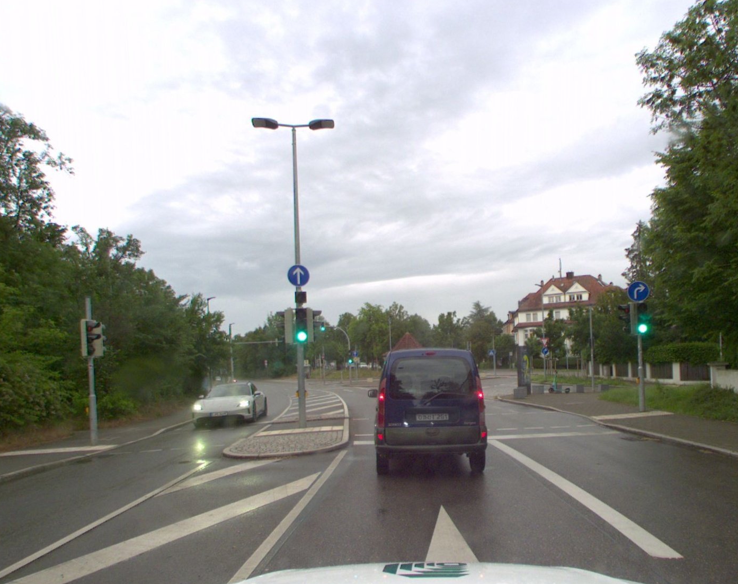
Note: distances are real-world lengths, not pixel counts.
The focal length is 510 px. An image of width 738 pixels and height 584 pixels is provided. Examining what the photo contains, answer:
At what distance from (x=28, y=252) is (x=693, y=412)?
28.8m

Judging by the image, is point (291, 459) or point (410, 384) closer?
point (410, 384)

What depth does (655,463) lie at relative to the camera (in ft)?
23.5

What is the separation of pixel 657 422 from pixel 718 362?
434 centimetres

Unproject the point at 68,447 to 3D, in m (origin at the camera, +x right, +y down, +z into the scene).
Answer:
(-7.58, 3.97, 13.52)

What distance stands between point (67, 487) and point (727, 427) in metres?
12.3

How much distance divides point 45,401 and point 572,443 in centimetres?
1535

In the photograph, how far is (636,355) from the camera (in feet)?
125

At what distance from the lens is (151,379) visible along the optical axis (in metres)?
23.9

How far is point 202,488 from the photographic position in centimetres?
716

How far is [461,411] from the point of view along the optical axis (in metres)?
6.91

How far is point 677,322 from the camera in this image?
1534 centimetres

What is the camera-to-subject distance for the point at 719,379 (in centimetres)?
1372

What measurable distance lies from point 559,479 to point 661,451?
301 centimetres

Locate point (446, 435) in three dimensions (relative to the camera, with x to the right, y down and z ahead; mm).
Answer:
(1099, 1935, 6791)

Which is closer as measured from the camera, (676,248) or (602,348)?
(676,248)

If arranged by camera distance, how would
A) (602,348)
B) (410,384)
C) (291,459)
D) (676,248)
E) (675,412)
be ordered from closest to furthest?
(410,384) → (291,459) → (675,412) → (676,248) → (602,348)

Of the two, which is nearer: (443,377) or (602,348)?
(443,377)

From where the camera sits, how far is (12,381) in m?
14.9

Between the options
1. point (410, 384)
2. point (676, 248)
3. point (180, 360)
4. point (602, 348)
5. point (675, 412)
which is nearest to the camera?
point (410, 384)

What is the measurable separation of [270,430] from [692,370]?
3187 centimetres

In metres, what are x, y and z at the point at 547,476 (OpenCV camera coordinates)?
(2.45, 2.46, 6.50)

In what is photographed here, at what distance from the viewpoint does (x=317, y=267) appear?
1424 cm
